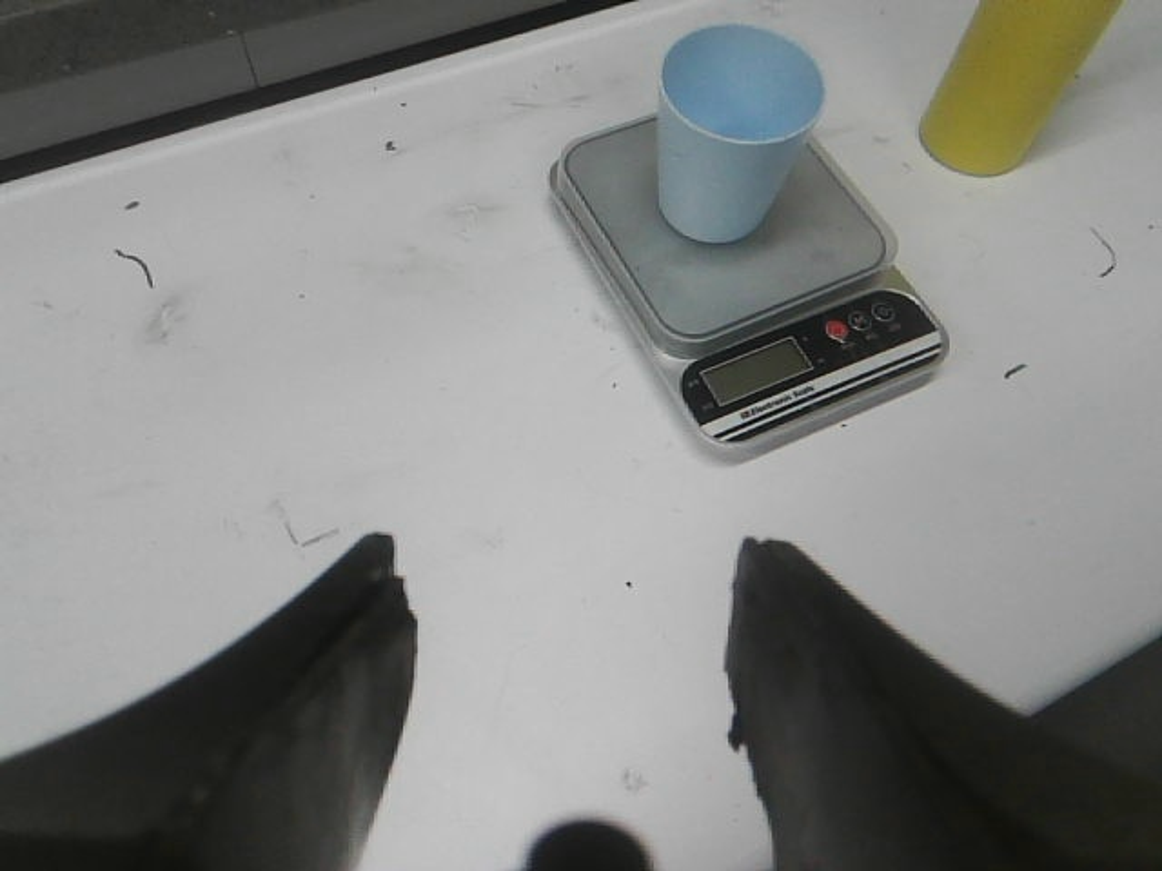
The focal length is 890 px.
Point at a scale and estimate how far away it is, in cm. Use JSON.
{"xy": [781, 331], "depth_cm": 45.3}
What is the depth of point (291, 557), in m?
0.404
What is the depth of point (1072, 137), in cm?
56.5
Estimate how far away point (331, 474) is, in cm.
42.5
